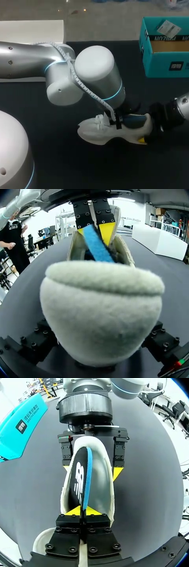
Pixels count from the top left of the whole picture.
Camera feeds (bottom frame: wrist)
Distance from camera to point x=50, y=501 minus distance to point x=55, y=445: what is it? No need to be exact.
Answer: -57 millimetres
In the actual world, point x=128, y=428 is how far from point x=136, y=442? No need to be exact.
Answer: 69 millimetres
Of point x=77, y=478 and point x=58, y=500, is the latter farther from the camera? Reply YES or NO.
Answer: YES
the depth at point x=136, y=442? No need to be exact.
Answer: 242 millimetres
